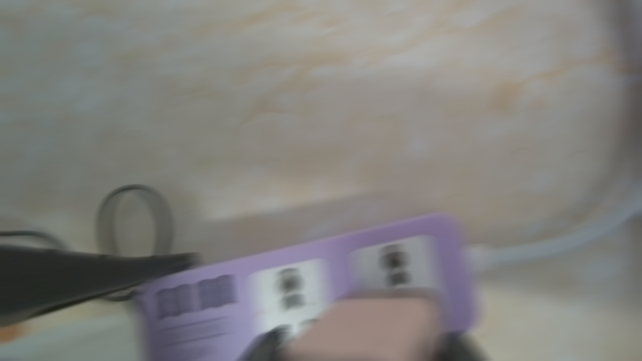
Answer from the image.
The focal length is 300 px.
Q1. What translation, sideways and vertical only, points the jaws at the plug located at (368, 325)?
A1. right: 0.1 cm, up: 1.0 cm

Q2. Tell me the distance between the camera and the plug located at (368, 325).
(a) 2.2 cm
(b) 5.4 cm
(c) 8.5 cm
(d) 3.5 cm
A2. (c) 8.5 cm

